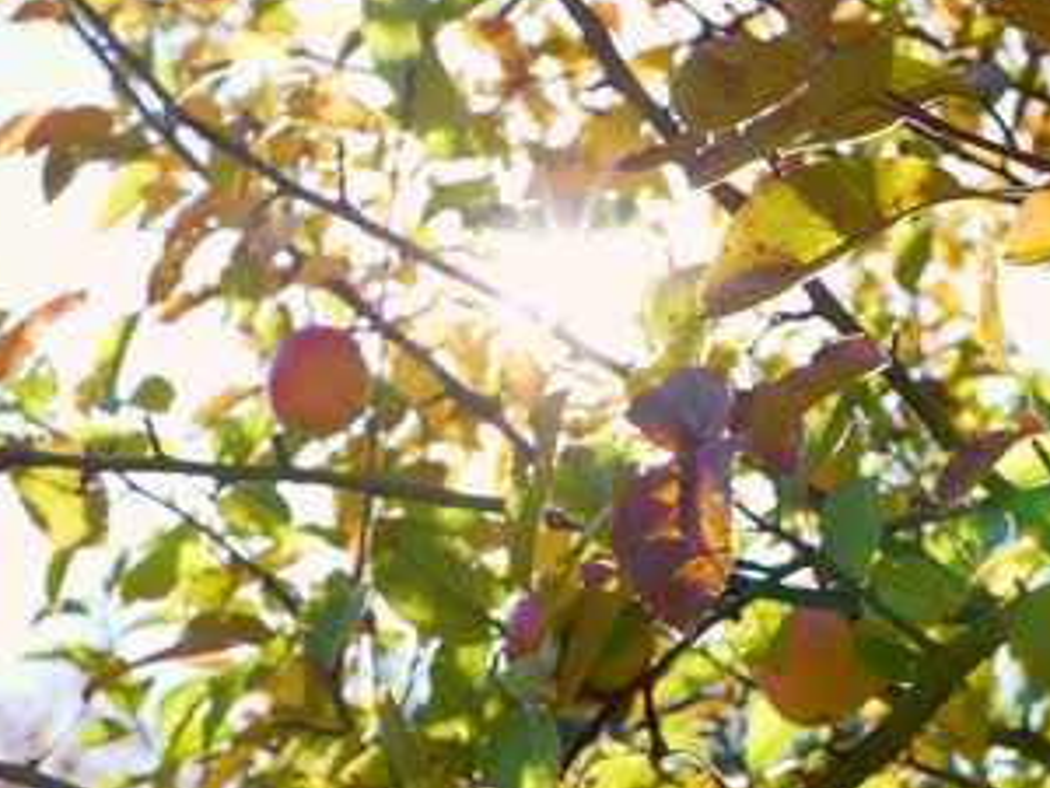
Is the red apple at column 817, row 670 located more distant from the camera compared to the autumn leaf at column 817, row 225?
yes
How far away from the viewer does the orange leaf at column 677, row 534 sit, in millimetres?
~1146 millimetres
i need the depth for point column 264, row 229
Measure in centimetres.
~170.2 centimetres
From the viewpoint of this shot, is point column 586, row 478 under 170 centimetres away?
yes
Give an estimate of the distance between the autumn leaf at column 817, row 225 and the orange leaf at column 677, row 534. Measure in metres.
~0.149 metres
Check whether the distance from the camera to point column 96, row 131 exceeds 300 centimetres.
no
